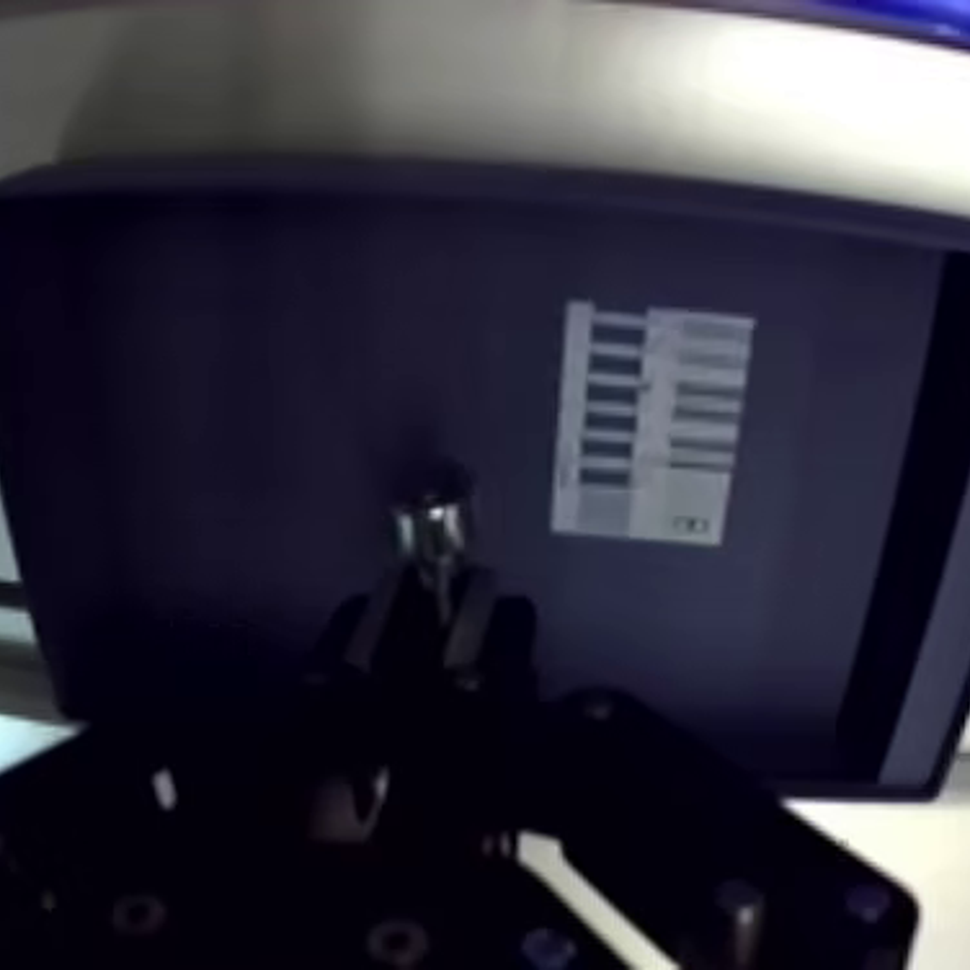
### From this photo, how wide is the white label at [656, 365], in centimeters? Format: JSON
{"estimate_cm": 3.6}

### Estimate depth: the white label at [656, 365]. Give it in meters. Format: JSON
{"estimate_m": 0.191}

